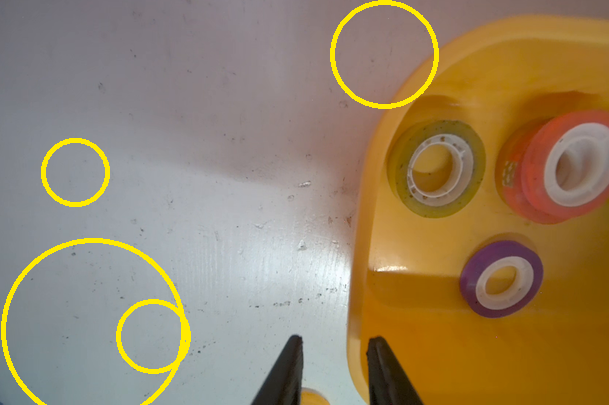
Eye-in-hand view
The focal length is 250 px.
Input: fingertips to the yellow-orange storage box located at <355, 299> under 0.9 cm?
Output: no
